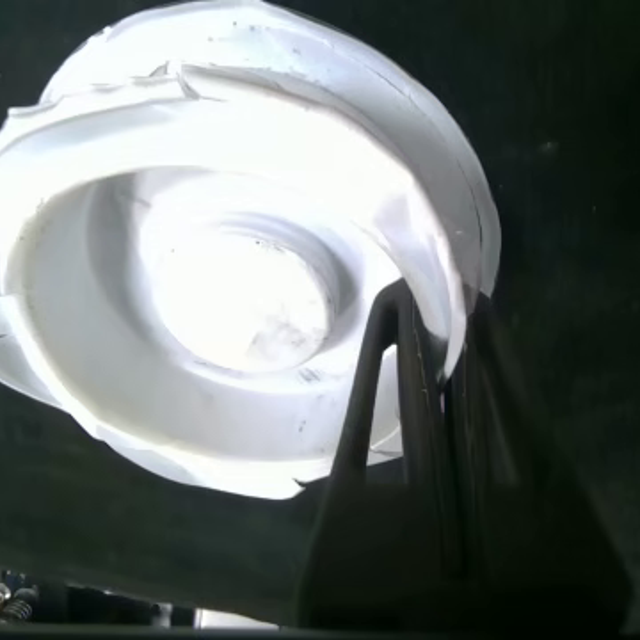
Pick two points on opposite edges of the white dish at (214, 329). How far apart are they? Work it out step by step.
True size ≈ 9.8 cm
Opposite edges: (9, 114), (451, 369)
Apparent size = √((451 − 9)² + (369 − 114)²) = 510 px
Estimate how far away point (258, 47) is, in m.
0.101
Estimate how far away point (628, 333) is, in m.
0.133
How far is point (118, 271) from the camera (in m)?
0.137
